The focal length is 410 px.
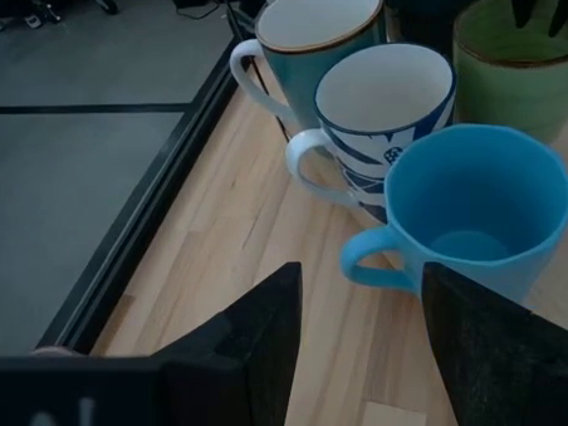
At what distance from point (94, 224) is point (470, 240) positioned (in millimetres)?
1861

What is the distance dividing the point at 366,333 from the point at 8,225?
220.5 cm

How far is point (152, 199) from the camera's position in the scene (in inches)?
17.69

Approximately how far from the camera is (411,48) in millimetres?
247

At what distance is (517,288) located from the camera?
0.182m

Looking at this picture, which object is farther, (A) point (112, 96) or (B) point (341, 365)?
(A) point (112, 96)

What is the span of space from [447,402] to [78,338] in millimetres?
304

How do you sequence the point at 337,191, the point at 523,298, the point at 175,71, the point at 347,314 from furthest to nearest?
the point at 175,71
the point at 347,314
the point at 337,191
the point at 523,298

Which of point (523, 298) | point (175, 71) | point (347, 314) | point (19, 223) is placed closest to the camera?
point (523, 298)

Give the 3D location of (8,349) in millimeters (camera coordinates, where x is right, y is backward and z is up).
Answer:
(-1001, -1606, -502)

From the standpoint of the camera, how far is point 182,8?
9.688 feet

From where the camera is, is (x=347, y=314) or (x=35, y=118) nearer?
(x=347, y=314)

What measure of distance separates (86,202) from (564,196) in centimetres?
207.4

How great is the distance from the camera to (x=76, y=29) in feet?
10.731

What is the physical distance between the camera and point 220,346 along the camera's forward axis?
0.063 metres

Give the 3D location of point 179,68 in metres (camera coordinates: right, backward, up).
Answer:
(-0.602, -2.452, 0.842)

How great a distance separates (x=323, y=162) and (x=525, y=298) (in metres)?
0.201

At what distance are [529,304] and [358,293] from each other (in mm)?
131

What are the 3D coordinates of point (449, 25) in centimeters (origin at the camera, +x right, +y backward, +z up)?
(13.0, -30.6, 14.8)

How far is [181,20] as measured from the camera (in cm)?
282.1

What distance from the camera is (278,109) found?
36.8 centimetres

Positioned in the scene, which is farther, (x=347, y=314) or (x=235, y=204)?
(x=235, y=204)

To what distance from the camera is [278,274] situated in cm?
9.7
